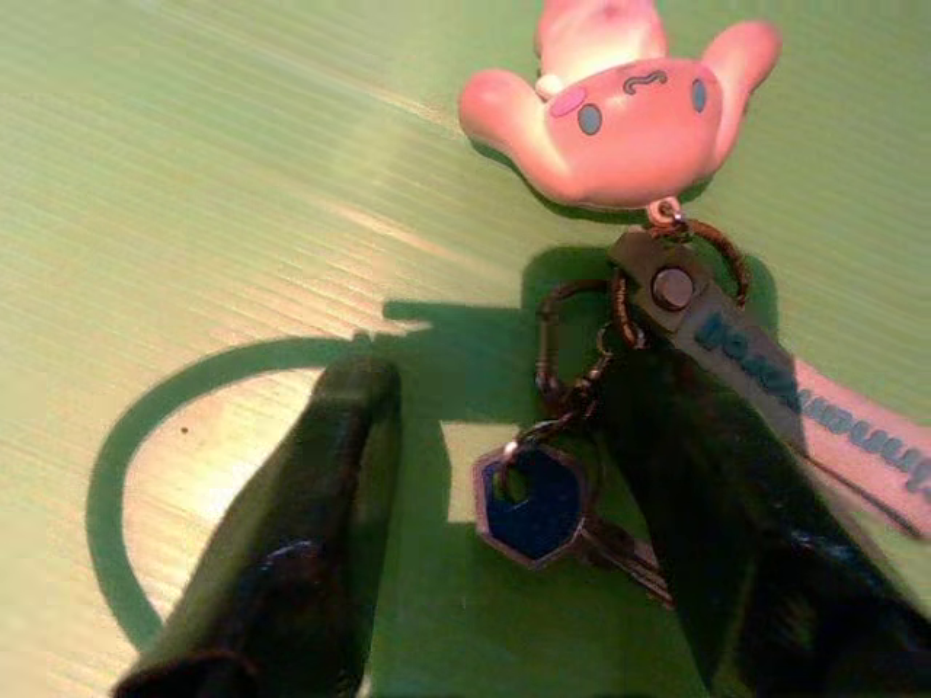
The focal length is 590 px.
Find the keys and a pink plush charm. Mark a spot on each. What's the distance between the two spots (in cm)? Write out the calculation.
Keys: pixel (543, 503), depth ≈ 9.8 cm
Pink plush charm: pixel (627, 111), depth ≈ 9.3 cm
Difference across the image ≈ 6.5 cm
Depth difference = 9.8 - 9.3 = 0.5 cm
Total distance = √(difference across the image² + depth difference²) = √(6.5² + 0.5²) = 6.5 cm
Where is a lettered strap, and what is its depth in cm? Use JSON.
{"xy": [792, 384], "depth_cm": 10.1}
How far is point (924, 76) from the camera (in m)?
0.117
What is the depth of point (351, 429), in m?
0.086
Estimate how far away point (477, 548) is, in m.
0.101
